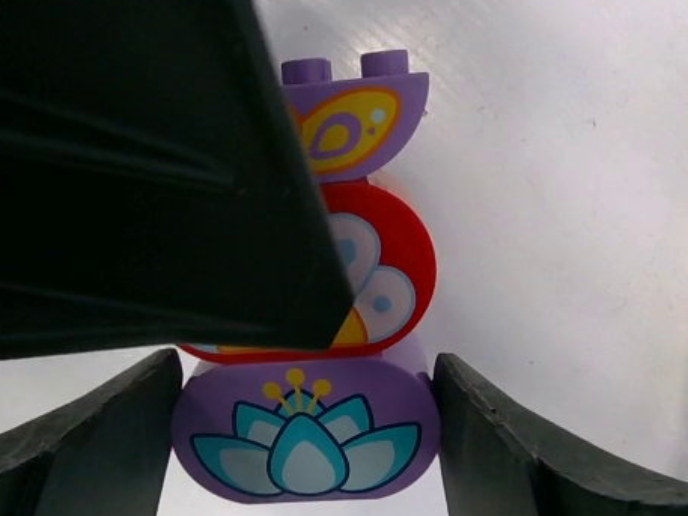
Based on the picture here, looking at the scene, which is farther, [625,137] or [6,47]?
[625,137]

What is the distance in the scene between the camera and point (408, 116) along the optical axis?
0.12 metres

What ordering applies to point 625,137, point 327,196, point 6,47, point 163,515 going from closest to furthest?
1. point 6,47
2. point 327,196
3. point 625,137
4. point 163,515

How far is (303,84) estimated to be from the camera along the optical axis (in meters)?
0.11

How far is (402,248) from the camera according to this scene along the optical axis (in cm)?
12.2

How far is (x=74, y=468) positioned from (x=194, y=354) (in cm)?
4.5

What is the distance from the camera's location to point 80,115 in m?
0.06

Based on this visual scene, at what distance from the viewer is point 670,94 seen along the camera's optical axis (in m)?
0.23

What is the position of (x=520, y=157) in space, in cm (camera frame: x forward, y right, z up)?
(23.6, 6.9, 3.9)

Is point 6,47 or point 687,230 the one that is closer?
point 6,47

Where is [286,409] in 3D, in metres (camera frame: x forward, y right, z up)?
(0.131, -0.013, -0.034)

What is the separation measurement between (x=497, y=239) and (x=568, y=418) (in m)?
0.08

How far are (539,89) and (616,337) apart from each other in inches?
4.08

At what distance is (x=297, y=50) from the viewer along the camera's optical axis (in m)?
0.24

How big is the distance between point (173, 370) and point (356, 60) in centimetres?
15.1

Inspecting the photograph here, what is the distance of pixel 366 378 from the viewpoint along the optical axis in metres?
0.13

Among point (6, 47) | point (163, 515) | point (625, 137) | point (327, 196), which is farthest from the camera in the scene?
point (163, 515)

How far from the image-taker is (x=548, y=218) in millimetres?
238

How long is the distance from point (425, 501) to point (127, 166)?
231 millimetres

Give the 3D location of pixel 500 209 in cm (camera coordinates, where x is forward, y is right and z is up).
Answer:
(23.9, 6.2, 1.9)

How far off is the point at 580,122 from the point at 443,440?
154mm

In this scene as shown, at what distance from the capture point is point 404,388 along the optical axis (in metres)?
0.13

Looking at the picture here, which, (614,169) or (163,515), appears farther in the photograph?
(163,515)
